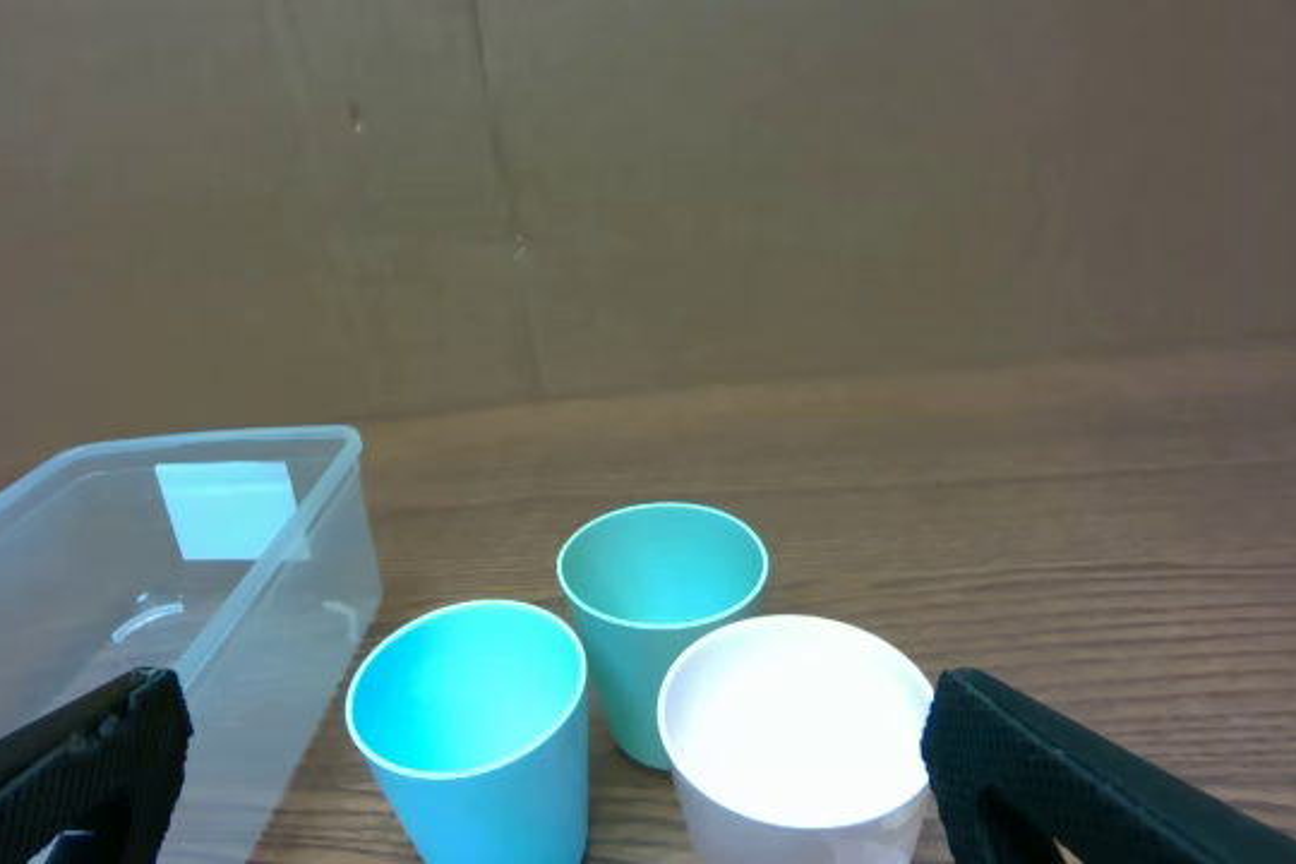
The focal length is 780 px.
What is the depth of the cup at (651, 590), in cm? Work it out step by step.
Real span: about 8.3 cm
Opposite edges: (597, 689), (700, 504)
Span in the image = sqrt((700 - 597)^2 + (689 - 504)^2) = 212 px
Distance from the camera = focal length * real span / span in the image = 780 * 8.3 / 212 = 30.5 cm
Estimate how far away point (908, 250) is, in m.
0.549
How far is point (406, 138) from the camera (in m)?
0.556
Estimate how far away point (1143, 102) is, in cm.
49.1
